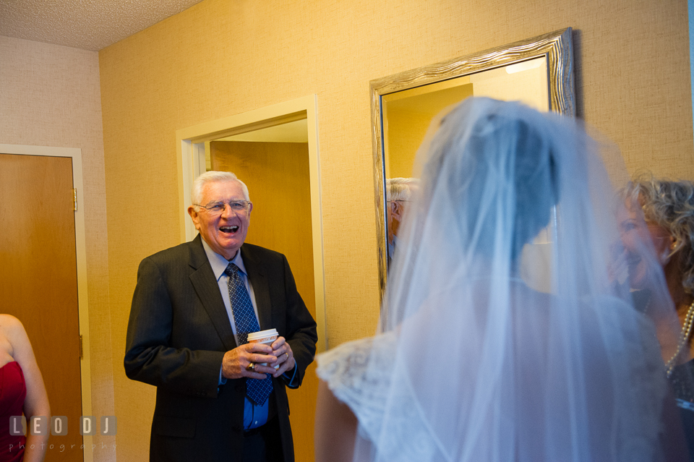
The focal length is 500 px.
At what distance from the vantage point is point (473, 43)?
172cm

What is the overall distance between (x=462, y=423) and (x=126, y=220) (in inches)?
116

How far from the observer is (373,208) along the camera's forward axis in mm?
2014

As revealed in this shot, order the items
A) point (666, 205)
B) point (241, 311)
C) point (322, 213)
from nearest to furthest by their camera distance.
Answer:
point (666, 205)
point (241, 311)
point (322, 213)

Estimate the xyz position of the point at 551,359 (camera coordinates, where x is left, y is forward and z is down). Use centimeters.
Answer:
(-32, 77, 20)

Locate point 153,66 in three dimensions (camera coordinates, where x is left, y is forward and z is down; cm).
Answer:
(117, 299, -99)

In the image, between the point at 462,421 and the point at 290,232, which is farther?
the point at 290,232

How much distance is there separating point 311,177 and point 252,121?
479mm

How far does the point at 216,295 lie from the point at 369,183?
0.74 meters

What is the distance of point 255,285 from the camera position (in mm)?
1961

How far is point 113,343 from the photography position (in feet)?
10.9

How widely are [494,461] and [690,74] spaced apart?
3.76ft

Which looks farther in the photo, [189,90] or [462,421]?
[189,90]

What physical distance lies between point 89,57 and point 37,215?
3.66ft

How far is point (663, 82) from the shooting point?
4.36 ft

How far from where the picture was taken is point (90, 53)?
3.35 m

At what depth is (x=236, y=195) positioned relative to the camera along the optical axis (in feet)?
6.53

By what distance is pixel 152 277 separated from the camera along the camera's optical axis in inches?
71.5

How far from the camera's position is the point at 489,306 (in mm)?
771

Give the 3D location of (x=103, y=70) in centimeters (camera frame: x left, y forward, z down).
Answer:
(165, 335, -109)

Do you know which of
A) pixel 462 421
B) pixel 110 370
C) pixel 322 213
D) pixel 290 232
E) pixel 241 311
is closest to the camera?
pixel 462 421

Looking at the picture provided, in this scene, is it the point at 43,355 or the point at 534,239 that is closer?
the point at 534,239

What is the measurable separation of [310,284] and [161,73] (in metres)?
1.55
